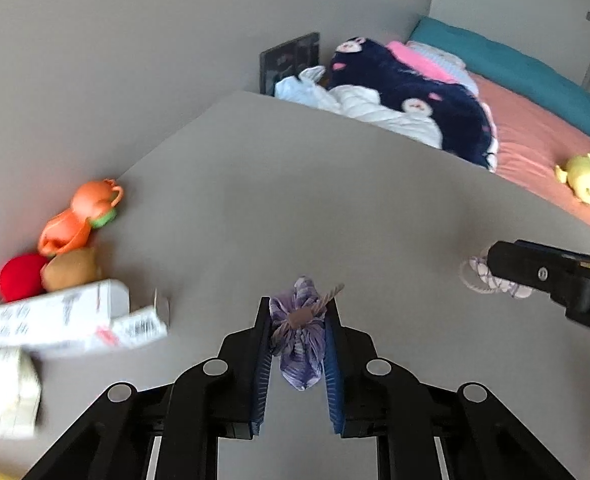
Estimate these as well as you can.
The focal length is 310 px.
Q1. Give a pixel on an orange plastic toy, and its distance along the optical axis in m. Not visible? Then just say n/a.
A1. (80, 220), 0.18 m

Q2. Can you see the brown potato-shaped toy? (yes/no)
A2. yes

Q3. Based on this photo, what's the distance between point (95, 301) and the salmon-pink cover located at (537, 161) (m)? Not visible? Then just say n/a.
A3. About 1.18 m, straight-line.

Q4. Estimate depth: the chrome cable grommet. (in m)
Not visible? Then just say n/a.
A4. n/a

